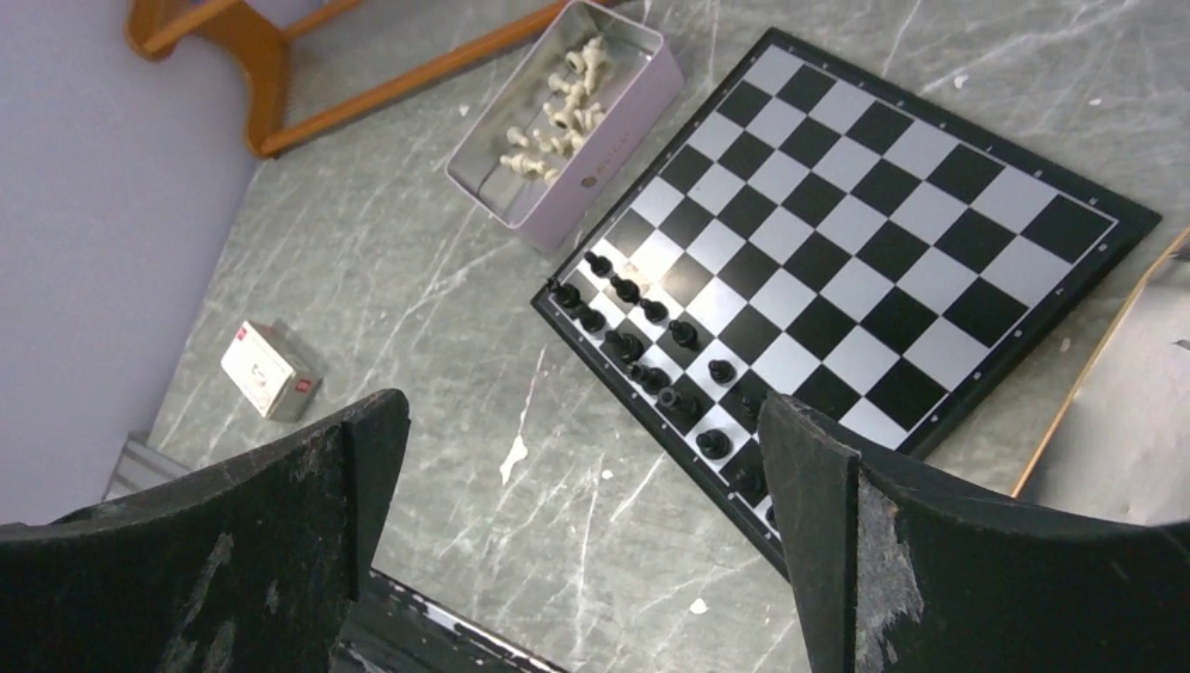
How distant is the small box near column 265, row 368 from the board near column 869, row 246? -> The real-world distance between the board near column 869, row 246 and the small box near column 265, row 368 is approximately 545 mm.
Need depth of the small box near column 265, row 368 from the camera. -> In this image, the depth of the small box near column 265, row 368 is roughly 589 mm.
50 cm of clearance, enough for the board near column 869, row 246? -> yes
